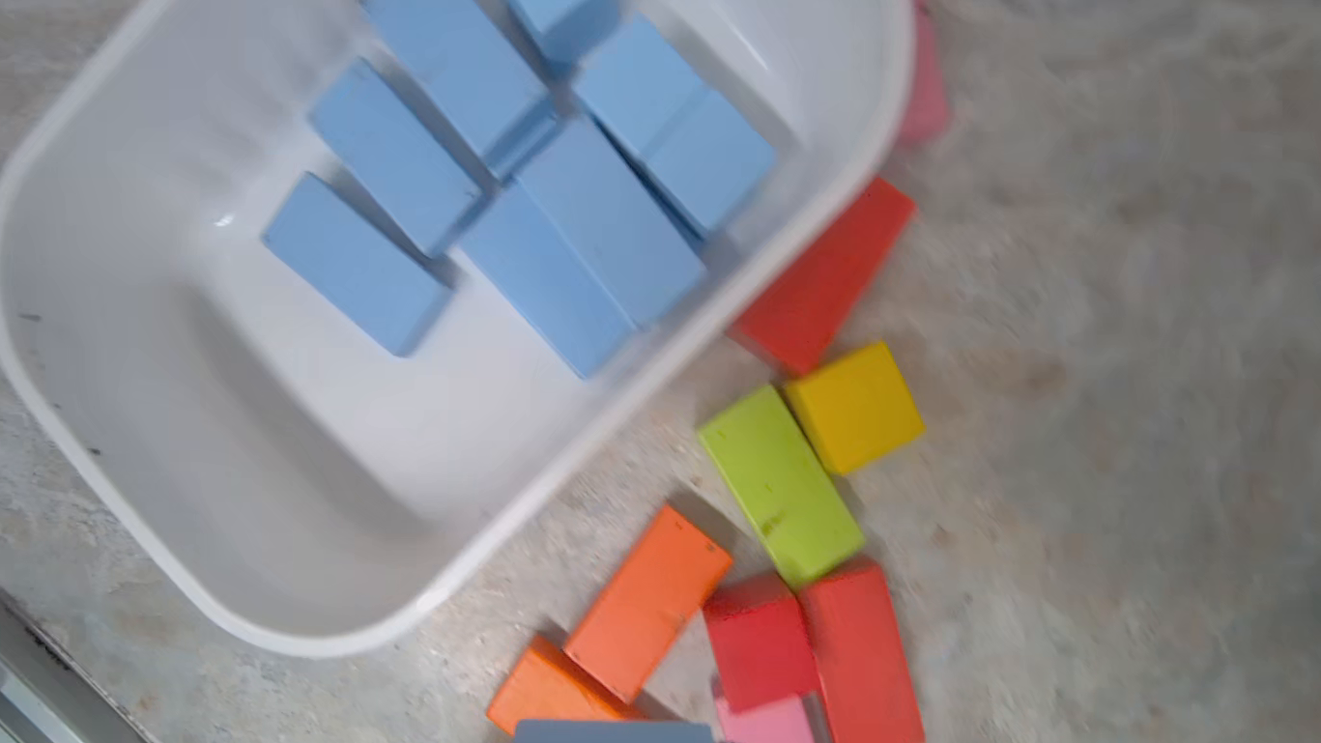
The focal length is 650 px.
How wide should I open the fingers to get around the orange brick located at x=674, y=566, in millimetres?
29 mm
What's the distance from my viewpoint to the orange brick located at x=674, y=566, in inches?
8.7 in
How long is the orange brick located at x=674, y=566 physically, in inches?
2.4 in
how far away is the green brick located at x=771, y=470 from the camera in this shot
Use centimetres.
21.9 cm
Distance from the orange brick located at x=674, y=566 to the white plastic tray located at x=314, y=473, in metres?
0.137 m
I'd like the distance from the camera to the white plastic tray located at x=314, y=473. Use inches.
9.6 in
